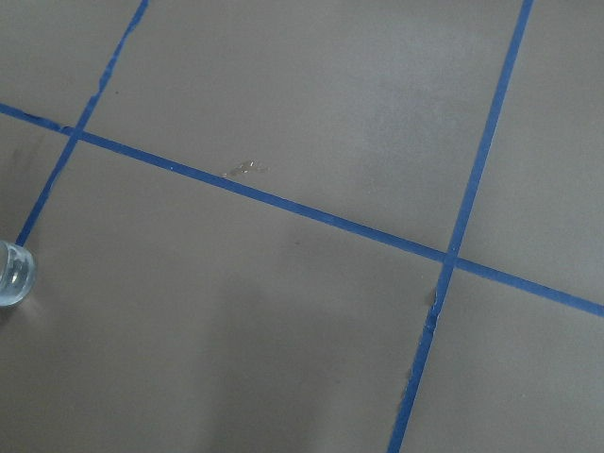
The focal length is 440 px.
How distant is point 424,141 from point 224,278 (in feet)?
0.79

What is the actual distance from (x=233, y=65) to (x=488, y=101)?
0.878 feet

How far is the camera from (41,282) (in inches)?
16.66

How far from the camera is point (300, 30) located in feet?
1.55

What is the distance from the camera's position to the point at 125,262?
1.389ft

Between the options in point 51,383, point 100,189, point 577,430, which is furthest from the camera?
point 100,189

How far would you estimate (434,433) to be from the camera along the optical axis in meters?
0.37

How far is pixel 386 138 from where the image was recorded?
0.44m

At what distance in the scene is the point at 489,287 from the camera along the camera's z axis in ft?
1.31

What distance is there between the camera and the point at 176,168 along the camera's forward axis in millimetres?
444

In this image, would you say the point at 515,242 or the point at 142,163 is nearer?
the point at 515,242

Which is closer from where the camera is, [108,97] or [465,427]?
[465,427]

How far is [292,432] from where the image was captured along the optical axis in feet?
1.25

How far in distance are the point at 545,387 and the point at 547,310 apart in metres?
0.07

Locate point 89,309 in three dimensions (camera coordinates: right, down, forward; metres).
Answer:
(-0.203, 0.080, 0.415)

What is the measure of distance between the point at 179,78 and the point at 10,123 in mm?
187

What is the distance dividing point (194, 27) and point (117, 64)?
0.09 m

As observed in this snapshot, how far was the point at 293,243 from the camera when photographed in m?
0.42

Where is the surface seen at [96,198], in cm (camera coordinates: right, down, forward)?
(-20.8, -2.7, 44.1)

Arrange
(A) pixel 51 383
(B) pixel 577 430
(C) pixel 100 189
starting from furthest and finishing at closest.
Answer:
(C) pixel 100 189 → (A) pixel 51 383 → (B) pixel 577 430

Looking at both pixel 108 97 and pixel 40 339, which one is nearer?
pixel 40 339

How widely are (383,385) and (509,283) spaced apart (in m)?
0.15

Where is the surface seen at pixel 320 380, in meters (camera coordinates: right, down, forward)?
(0.015, 0.139, 0.389)
